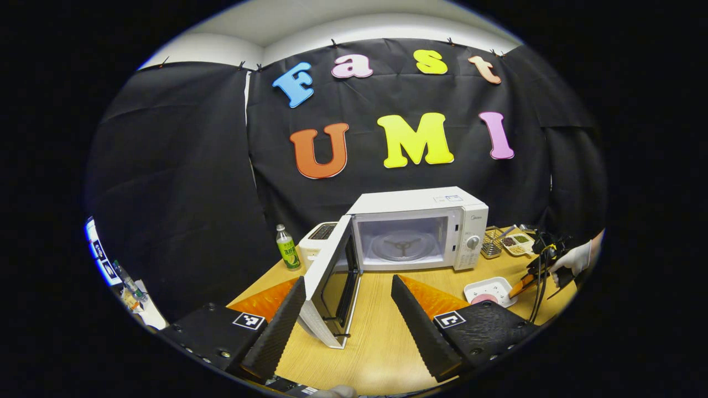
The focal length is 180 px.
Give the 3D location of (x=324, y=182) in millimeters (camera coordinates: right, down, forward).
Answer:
(-137, -107, 826)

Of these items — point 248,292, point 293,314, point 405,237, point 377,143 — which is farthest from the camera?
point 377,143

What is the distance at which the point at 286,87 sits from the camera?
0.741 meters

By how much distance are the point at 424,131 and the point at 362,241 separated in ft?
2.052

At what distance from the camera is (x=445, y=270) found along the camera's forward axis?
0.469 meters

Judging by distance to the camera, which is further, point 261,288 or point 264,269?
point 264,269

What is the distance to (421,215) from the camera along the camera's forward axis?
0.432 meters

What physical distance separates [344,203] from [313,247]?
38.7cm

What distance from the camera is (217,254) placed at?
0.644m

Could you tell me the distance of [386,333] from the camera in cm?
28.1

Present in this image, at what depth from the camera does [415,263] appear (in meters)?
0.493

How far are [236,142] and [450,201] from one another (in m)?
0.990

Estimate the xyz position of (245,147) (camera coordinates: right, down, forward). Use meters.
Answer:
(-0.573, -0.326, 0.772)

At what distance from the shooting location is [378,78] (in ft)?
2.237

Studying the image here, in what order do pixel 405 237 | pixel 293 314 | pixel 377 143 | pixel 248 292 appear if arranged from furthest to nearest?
pixel 377 143 → pixel 405 237 → pixel 248 292 → pixel 293 314

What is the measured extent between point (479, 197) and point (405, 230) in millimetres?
449

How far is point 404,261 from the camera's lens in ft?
1.672

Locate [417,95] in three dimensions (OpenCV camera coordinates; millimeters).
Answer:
(315, -594, 677)

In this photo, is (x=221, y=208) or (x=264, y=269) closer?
(x=221, y=208)

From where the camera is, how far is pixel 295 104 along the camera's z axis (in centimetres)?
76.6

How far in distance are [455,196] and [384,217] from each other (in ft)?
0.831

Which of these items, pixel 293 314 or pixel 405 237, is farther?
pixel 405 237

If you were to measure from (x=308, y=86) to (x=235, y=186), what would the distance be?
0.705 metres
